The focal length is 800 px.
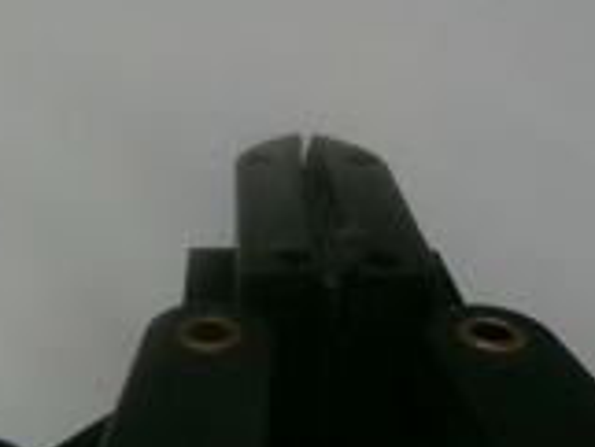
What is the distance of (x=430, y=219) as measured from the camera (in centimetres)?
16.4

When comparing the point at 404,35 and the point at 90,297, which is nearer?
the point at 90,297

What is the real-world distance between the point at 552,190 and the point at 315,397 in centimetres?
10.4

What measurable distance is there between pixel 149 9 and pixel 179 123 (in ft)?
0.116

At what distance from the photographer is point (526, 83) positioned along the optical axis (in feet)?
0.605

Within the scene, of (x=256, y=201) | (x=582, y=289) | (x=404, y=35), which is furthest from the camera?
(x=404, y=35)

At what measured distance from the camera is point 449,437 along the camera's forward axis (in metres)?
0.071

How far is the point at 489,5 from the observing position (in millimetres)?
197

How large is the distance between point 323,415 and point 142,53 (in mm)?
120

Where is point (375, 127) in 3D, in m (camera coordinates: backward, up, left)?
(-0.174, 0.021, -0.016)

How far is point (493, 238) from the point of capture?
16.3 cm

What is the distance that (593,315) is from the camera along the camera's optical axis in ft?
0.511

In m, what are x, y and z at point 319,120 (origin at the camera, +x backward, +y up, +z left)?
(-0.174, 0.023, -0.004)

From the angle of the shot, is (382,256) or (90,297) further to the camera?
(90,297)

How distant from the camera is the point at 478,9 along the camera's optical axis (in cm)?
19.5

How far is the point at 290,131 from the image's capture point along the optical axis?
0.172 metres

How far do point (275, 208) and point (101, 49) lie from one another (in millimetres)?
104

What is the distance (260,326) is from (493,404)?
0.068 ft

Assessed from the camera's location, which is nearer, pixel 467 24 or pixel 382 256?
pixel 382 256

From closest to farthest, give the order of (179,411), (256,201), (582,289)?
(179,411), (256,201), (582,289)

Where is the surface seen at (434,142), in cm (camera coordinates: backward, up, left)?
(-17.4, 1.8, -2.9)

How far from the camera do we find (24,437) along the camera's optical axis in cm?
13.4

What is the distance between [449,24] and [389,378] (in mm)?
130
